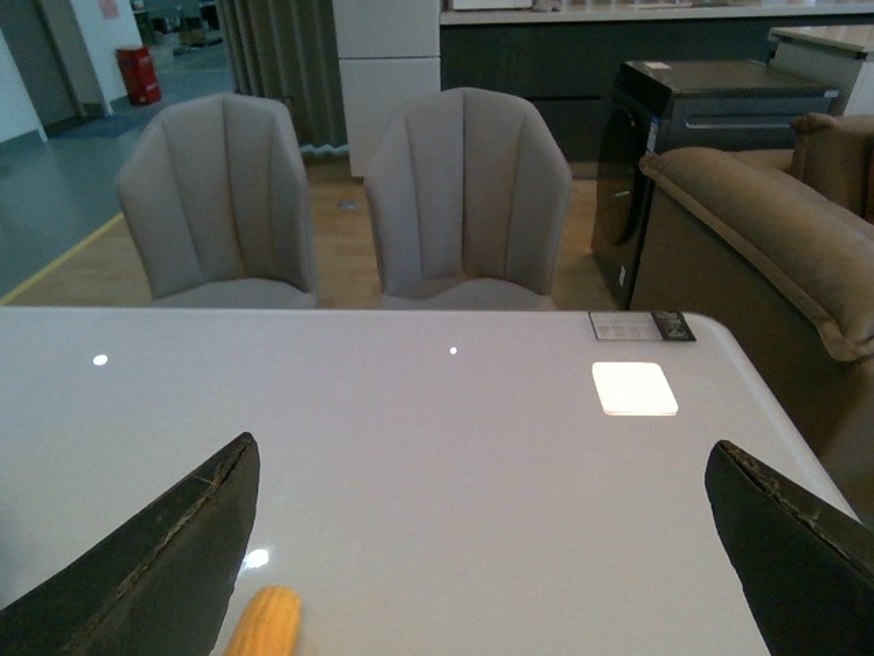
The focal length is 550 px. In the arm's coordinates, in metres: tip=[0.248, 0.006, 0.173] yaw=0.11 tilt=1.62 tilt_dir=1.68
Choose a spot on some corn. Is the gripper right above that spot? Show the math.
Corn: pixel (265, 632)
Going straight down, the gripper lands: below the image
Offset right in the image ≈ -0.135 m
Offset up in the image ≈ 0.159 m
Image right, in the arm's axes = (cos(yaw), sin(yaw)) = (cos(0.11), sin(0.11)) = (0.994, 0.110)
Image up, in the arm's axes = (-sin(yaw), cos(yaw)) = (-0.110, 0.994)
Move = offset right × image right + offset up × image up = -0.135 × (0.994, 0.110) + 0.159 × (-0.110, 0.994) = (-0.152, 0.143) m
Goal = tip + move = (0.248, 0.006) + (-0.152, 0.143) = (0.096, 0.149) m
Length of the move = √((-0.152)² + 0.143²) = 0.209 m
Lined up (within 0.02 m)? 0.209 ≥ 0.02, so no
